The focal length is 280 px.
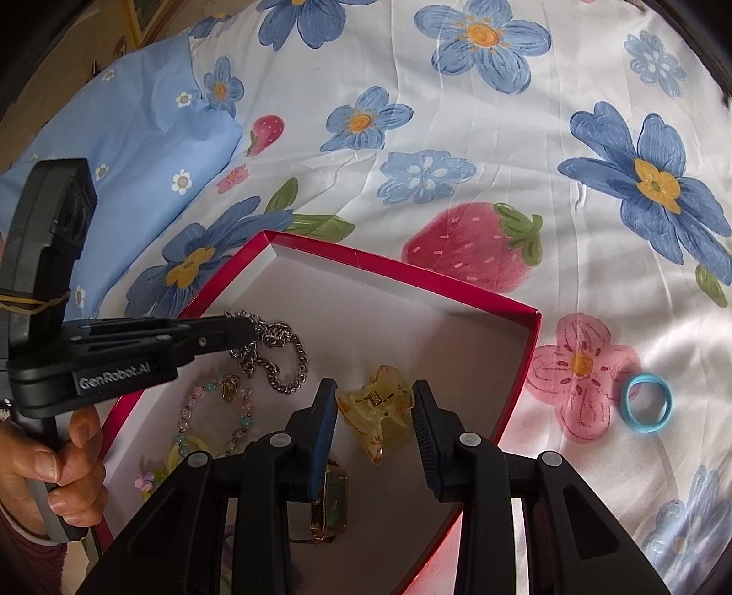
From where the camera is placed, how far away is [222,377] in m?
0.17

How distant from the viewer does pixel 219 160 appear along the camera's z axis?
483mm

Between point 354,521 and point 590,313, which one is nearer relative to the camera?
point 354,521

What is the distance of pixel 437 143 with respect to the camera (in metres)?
0.31

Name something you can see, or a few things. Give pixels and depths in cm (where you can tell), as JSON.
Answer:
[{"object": "bead bracelet", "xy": [215, 412]}, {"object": "light blue pillow", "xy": [137, 151]}, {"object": "blue ring", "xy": [648, 403]}, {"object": "square gold-framed watch", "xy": [332, 504], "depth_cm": 10.0}, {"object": "box floor", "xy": [284, 362], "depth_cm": 16.6}, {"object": "floral sheet", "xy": [503, 183], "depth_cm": 24.3}]

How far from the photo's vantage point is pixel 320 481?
7.3 centimetres

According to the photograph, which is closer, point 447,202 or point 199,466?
point 199,466

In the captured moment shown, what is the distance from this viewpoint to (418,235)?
9.55 inches

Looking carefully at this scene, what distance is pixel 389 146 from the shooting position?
13.06 inches

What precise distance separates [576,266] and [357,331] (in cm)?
16.7

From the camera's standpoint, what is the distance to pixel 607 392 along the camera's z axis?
0.11m

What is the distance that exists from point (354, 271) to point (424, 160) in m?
0.21

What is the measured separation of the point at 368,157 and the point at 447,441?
0.35 metres

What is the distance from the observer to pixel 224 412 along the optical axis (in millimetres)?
151

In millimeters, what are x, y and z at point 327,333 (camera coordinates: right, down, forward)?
(-27, 12, 171)

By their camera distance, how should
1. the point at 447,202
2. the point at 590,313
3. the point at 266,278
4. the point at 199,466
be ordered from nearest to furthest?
the point at 199,466 → the point at 590,313 → the point at 266,278 → the point at 447,202

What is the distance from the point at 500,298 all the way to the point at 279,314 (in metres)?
0.14

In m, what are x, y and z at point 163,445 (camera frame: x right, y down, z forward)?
(-0.148, 0.093, 0.143)
